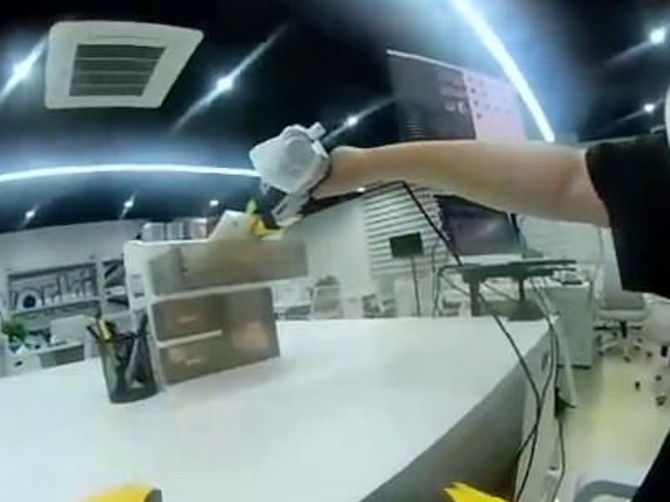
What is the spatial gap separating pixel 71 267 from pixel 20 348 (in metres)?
2.652

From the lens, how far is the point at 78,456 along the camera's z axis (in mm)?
216

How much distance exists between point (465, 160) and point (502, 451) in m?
0.366

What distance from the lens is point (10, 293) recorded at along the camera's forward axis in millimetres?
3336

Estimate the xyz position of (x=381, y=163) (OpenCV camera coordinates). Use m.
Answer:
(0.058, -0.111, 0.424)

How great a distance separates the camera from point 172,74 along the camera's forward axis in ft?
6.576

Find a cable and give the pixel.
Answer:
[527,372]

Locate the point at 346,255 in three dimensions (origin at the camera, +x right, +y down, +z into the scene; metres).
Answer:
(0.195, 0.082, 5.921)

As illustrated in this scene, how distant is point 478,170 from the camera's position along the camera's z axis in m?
0.385

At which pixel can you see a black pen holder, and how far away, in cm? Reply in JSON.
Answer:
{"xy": [129, 361], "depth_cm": 42.3}

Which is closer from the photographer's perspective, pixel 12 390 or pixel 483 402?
pixel 483 402

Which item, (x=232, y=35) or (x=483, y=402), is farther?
(x=232, y=35)

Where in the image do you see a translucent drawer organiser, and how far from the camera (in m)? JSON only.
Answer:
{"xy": [214, 315], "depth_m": 0.532}

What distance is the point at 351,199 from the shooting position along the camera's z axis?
5936mm

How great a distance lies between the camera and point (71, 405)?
38.9 cm

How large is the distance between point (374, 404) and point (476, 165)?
0.972 ft

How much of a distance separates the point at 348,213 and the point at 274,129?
8.060 ft

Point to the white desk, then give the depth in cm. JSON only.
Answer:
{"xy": [310, 422], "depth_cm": 29.3}

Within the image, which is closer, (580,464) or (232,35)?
(580,464)

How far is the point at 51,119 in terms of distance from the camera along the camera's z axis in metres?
2.227

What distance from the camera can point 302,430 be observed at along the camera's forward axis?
275mm
